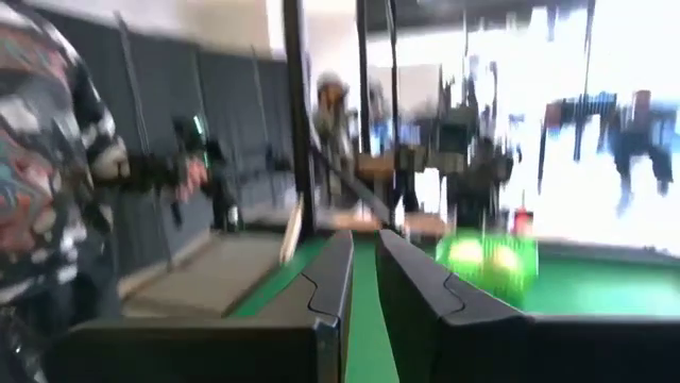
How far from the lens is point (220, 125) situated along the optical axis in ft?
7.515

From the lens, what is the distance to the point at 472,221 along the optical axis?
0.695 m

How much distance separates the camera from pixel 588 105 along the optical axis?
80.91 inches

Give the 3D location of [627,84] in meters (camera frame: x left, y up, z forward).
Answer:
(-1.700, 0.627, 2.007)

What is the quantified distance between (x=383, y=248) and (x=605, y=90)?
8.533 feet

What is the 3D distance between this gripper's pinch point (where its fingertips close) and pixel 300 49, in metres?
0.667

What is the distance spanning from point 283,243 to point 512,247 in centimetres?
49.7

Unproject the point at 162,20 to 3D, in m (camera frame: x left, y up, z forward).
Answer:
(1.002, 0.973, 1.953)

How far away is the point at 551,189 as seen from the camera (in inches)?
83.85

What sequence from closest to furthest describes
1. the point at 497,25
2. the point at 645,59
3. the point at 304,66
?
1. the point at 304,66
2. the point at 645,59
3. the point at 497,25

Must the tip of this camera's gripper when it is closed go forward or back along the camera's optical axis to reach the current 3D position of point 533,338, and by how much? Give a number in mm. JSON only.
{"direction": "back", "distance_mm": 72}

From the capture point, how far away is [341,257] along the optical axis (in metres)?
0.084

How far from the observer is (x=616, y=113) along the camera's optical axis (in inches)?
78.85

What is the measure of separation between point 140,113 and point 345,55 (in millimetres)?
1330

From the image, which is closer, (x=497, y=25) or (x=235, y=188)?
(x=235, y=188)

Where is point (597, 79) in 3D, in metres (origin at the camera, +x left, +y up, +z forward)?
(-1.579, 0.682, 2.079)

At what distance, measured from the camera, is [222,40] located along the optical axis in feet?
7.473

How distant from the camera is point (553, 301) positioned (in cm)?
52.4

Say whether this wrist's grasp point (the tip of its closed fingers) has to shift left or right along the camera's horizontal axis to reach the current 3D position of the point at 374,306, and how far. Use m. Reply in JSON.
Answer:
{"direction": "right", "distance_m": 0.047}

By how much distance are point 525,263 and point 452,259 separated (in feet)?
0.370

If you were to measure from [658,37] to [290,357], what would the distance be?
277.5 cm

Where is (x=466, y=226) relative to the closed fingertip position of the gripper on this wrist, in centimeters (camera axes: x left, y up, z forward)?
(-25.2, -5.1, 59.2)

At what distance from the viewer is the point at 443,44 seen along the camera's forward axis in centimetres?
248.7

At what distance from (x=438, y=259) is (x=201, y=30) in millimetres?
2187

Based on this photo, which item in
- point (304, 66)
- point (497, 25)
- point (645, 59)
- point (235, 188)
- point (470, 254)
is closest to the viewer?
point (470, 254)

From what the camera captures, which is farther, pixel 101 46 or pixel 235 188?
pixel 101 46
